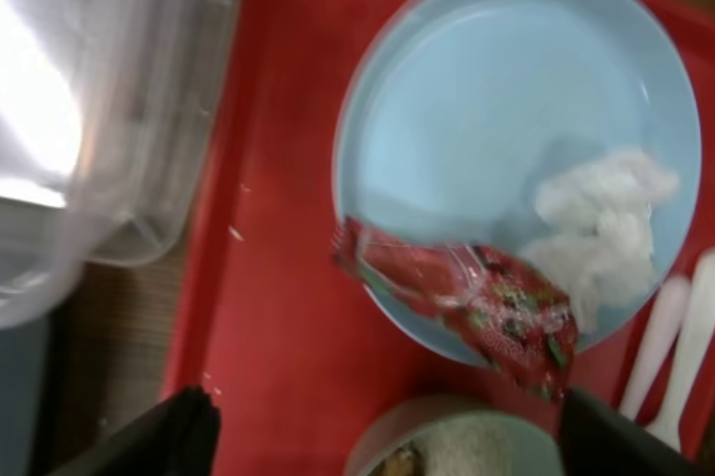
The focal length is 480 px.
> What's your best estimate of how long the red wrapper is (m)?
0.109 meters
